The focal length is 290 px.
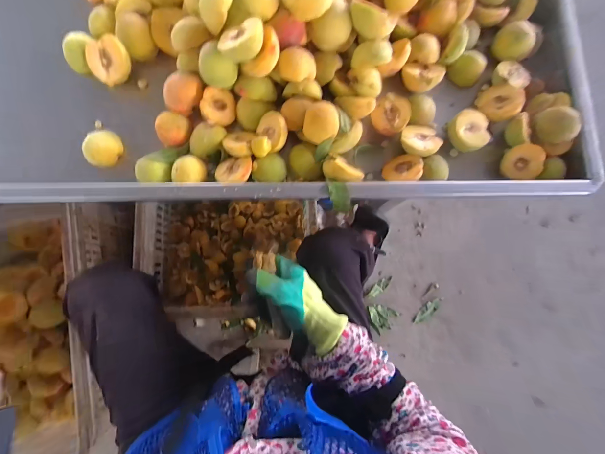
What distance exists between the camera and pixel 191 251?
2.121ft

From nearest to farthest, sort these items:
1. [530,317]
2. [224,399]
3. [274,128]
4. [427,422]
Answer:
[427,422]
[224,399]
[274,128]
[530,317]

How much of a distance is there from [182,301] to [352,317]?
416 millimetres

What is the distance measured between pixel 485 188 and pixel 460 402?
2.339 ft

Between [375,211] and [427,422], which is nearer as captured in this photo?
[427,422]

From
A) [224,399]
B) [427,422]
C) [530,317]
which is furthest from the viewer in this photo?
[530,317]

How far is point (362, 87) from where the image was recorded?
0.458 m

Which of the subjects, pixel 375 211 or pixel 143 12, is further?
pixel 375 211

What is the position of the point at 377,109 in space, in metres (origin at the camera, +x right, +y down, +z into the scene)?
(0.122, -0.191, 0.467)

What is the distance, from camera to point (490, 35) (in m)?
0.525

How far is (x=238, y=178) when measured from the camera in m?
0.430

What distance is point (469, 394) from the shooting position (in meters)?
0.868

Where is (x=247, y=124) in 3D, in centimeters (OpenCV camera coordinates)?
(-8.8, -16.5, 46.1)

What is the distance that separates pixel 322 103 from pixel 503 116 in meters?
0.308

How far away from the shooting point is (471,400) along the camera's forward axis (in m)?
0.859

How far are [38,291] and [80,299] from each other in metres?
0.414

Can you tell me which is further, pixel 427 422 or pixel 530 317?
pixel 530 317

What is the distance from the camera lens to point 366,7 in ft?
1.317

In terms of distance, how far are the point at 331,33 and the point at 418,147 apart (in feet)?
0.704

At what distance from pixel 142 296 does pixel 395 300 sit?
0.673m

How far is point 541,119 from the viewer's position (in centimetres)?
47.5

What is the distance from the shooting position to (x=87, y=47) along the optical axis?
44.7cm

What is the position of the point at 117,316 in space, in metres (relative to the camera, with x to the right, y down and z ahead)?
(-0.261, 0.126, 0.403)
